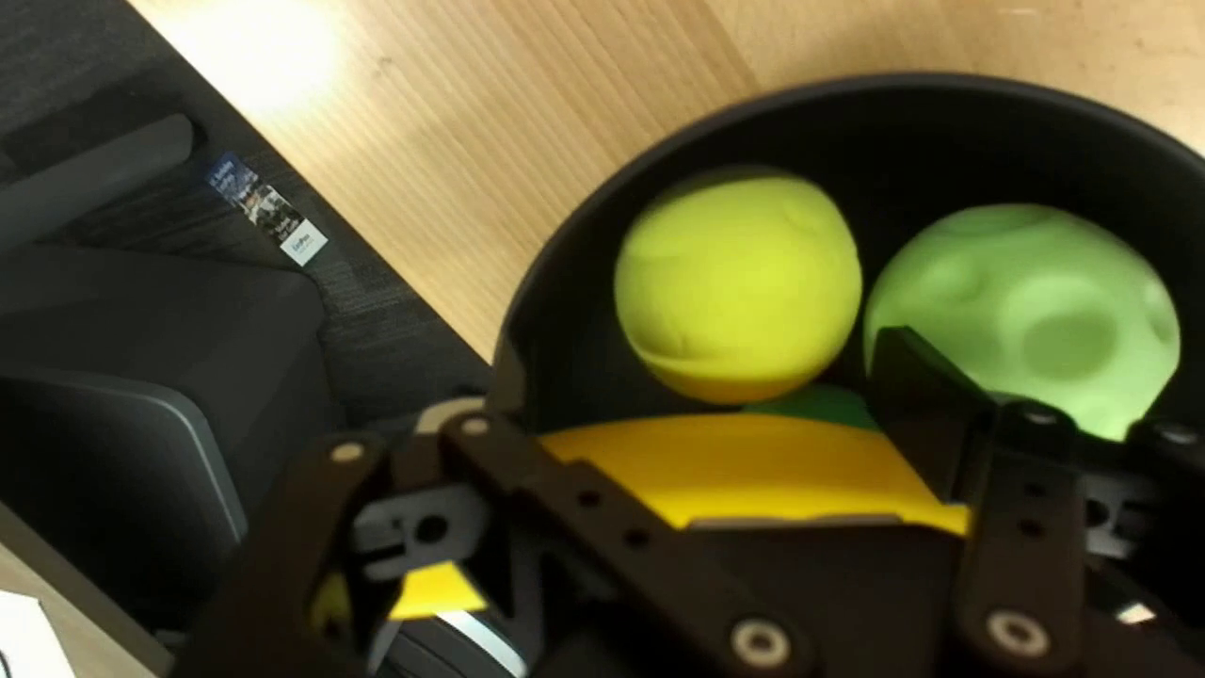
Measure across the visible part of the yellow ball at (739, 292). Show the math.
True size ≈ 5.4 cm
Edges: (706, 184), (772, 398)
Size in pixels = √((772 − 706)² + (398 − 184)²) = 224 px
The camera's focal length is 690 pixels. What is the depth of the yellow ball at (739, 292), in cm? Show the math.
Depth = focal length × true size / size in pixels = 690 × 5.4 / 224 = 16.6 cm
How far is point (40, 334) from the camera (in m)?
0.931
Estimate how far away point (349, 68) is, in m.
0.201
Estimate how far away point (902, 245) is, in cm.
19.1
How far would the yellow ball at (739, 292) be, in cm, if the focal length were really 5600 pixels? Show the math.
Depth = focal length × true size / size in pixels = 5600 × 5.4 / 224 = 135.0 cm
